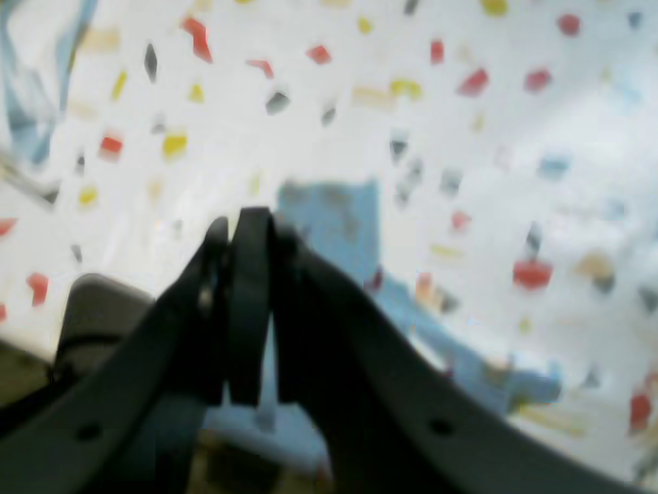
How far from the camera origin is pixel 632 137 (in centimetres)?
21.1

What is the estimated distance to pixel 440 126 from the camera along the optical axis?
0.665 ft

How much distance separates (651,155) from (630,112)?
20 millimetres

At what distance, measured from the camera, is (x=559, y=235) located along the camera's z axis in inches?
8.08

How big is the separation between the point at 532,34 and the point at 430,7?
0.154 ft

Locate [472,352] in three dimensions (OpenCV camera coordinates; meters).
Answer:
(0.060, 0.045, 0.202)

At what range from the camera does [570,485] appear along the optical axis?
0.052 metres

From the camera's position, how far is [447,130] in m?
0.203

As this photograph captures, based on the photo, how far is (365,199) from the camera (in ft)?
0.666

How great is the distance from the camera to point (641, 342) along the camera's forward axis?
0.214 m

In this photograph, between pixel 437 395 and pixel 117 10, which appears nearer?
pixel 437 395

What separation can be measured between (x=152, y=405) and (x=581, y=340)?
20.0 centimetres

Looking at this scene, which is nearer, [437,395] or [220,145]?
[437,395]

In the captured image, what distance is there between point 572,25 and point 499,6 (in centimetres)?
3.3

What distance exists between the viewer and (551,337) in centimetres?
20.7

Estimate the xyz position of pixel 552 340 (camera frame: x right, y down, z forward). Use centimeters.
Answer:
(9.4, 4.0, 20.7)

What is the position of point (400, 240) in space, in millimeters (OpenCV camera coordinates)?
(29, -3, 197)

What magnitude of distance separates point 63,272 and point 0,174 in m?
0.056

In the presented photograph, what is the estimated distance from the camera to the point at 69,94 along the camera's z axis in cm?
19.2

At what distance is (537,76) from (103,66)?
20.0 cm

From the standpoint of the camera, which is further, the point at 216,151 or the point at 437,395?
the point at 216,151
